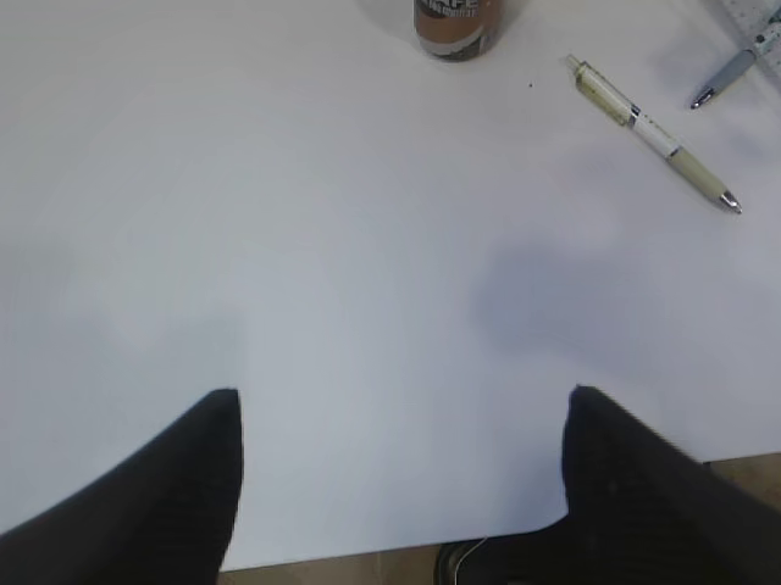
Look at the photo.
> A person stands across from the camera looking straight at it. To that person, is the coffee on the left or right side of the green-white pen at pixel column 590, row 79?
Right
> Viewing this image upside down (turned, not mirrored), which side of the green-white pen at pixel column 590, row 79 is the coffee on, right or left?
Right
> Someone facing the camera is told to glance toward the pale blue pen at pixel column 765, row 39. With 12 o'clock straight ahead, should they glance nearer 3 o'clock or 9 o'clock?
9 o'clock
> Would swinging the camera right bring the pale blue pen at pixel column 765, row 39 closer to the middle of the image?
Yes
